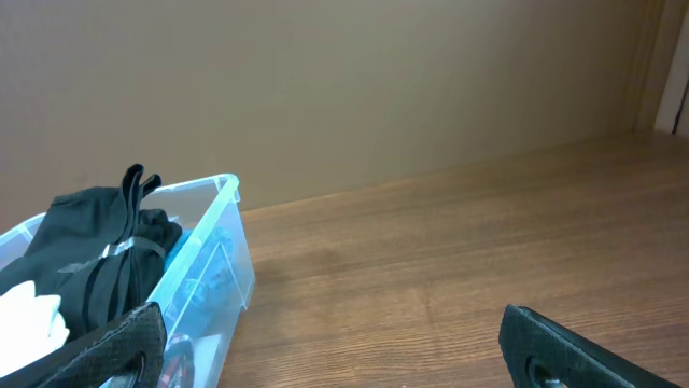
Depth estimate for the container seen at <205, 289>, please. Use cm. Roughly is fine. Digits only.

31

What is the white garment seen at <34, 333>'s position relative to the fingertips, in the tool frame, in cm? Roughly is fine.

left 21, down 11 and forward 10

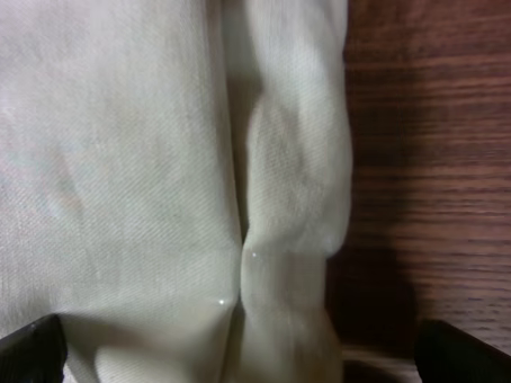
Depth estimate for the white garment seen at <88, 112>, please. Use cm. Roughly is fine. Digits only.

10

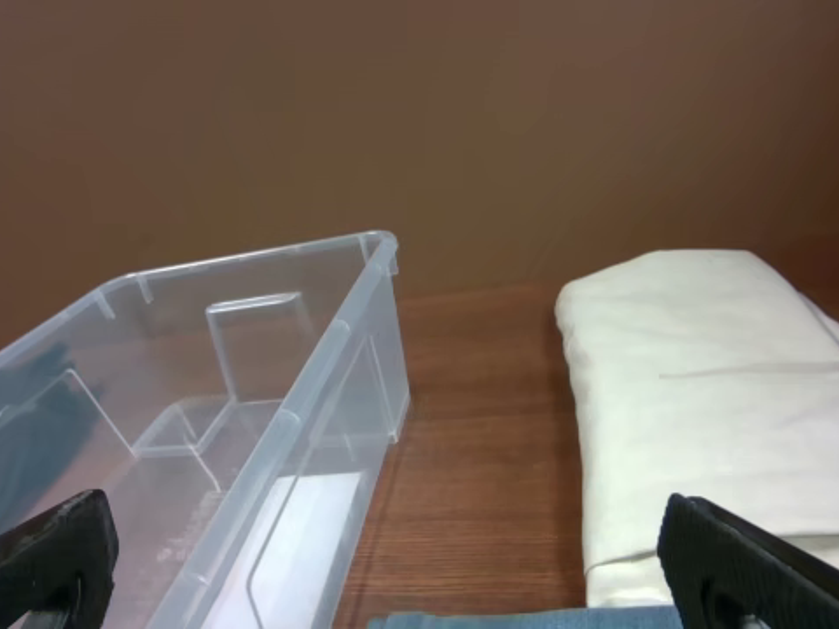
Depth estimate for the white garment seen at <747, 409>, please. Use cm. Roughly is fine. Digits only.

31

